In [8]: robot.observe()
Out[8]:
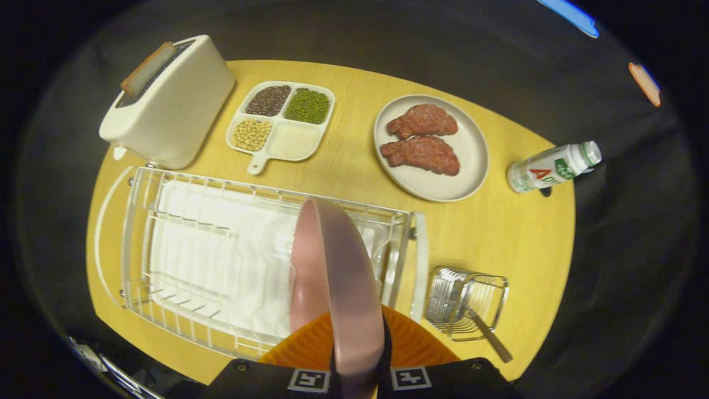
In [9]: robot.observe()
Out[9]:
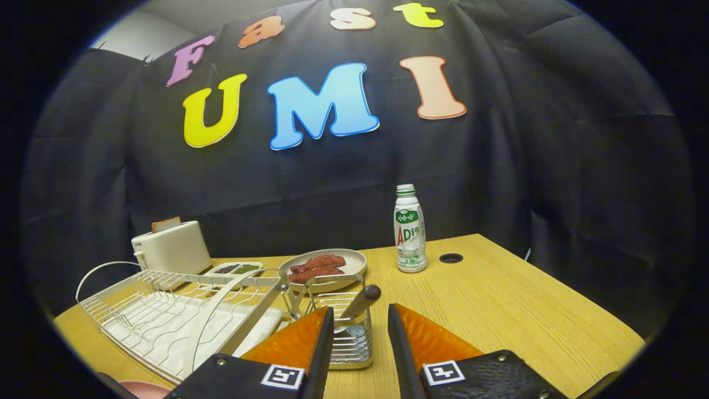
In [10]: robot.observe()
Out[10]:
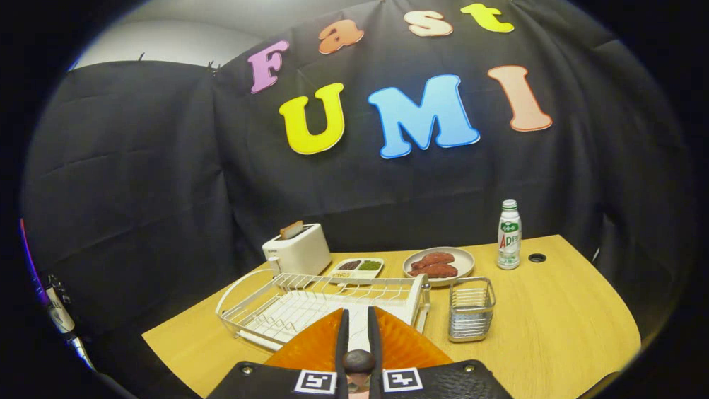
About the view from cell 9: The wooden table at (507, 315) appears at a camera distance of 220 mm.
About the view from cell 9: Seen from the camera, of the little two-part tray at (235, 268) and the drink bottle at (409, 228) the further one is the little two-part tray.
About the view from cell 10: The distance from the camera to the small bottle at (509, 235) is 467 mm.
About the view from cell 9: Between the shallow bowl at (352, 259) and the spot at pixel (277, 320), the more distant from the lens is the shallow bowl at (352, 259).
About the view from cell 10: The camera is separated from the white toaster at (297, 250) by 626 mm.
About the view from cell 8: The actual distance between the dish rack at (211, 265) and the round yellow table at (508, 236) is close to 497 mm.
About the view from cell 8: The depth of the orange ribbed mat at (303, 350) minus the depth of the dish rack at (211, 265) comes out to -208 mm.
